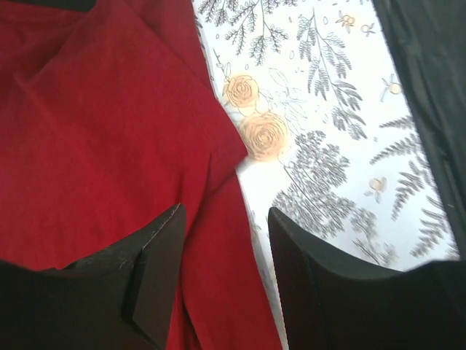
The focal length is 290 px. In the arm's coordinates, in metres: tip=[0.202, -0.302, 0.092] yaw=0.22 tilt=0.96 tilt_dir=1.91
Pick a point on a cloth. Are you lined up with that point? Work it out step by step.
Cloth: pixel (115, 135)
Spot straight below the gripper: (242, 207)
Offset right in the image: about -0.108 m
Offset up in the image: about 0.060 m
Image right, in the arm's axes = (cos(yaw), sin(yaw)) = (cos(0.22), sin(0.22)) = (0.976, 0.218)
Image up, in the arm's axes = (-sin(yaw), cos(yaw)) = (-0.218, 0.976)
Move = offset right * image right + offset up * image up = -0.108 * (0.976, 0.218) + 0.060 * (-0.218, 0.976) = (-0.118, 0.035) m
New position = tip + move = (0.202, -0.302) + (-0.118, 0.035) = (0.084, -0.267) m
Distance to move = sqrt((-0.118)^2 + 0.035^2) = 0.123 m
Lined up (within 0.02 m)? 0.123 >= 0.02, so no
